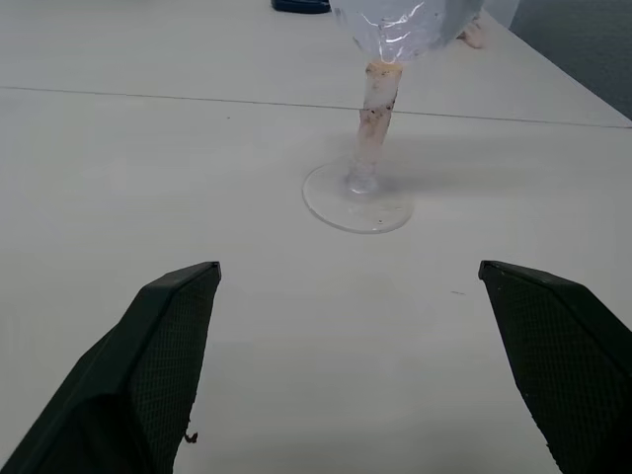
pixel <537, 364> depth estimate: 7.8 cm
pixel <252, 101> distance to camera: 33.3 cm
deeper of pixel <327, 151> and pixel <555, 402>: pixel <327, 151>
